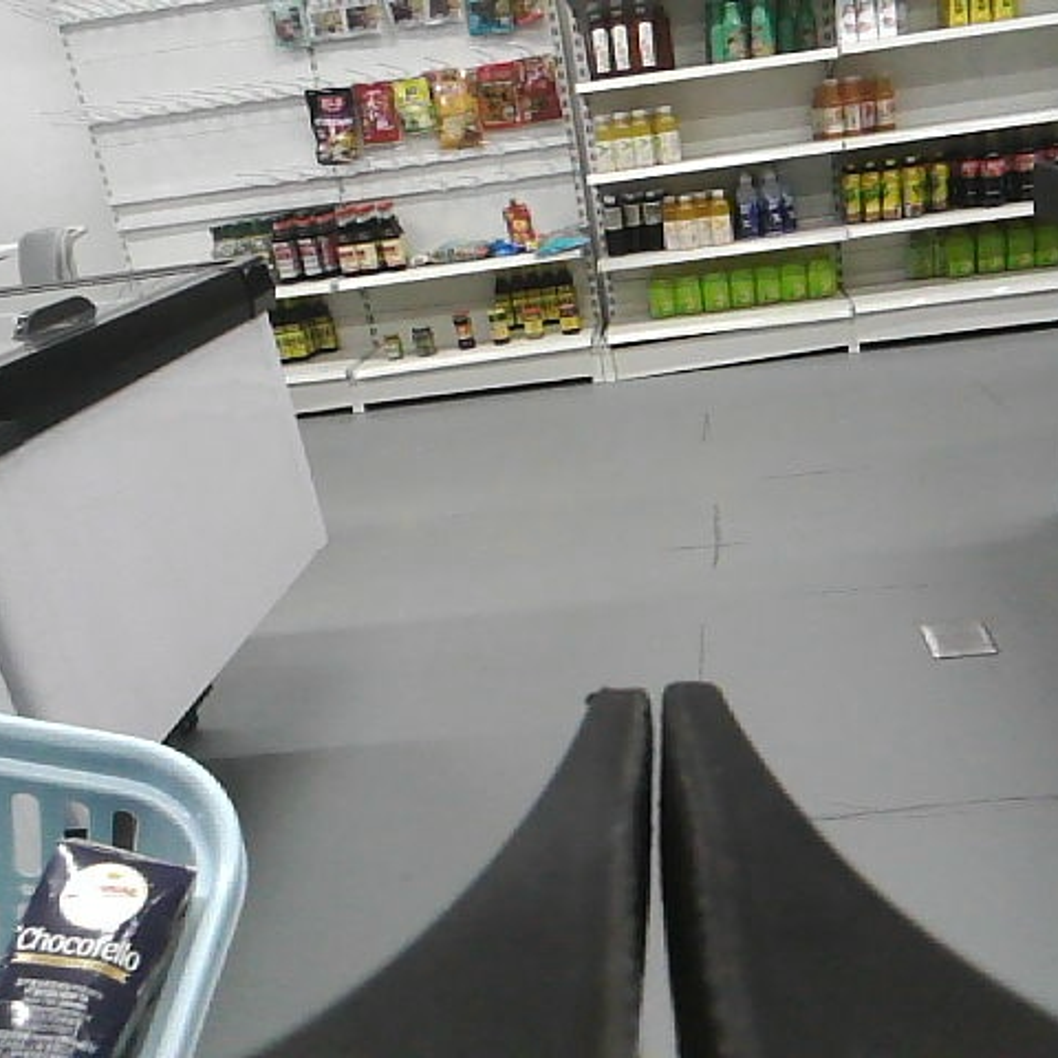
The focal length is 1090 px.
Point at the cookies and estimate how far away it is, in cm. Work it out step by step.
Location: (73, 951)
Edge pixels: (15, 934), (148, 1008)
Apparent size = √((148 - 15)² + (1008 - 934)²) = 152 px
Actual size ≈ 4.3 cm
Depth = focal length × actual size / apparent size = 1090 × 4.3 / 152 = 30.8 cm
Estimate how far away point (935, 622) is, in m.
2.061
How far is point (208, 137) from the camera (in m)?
4.163
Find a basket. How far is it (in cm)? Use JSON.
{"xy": [173, 827], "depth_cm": 36.7}
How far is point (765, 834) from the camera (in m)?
0.086
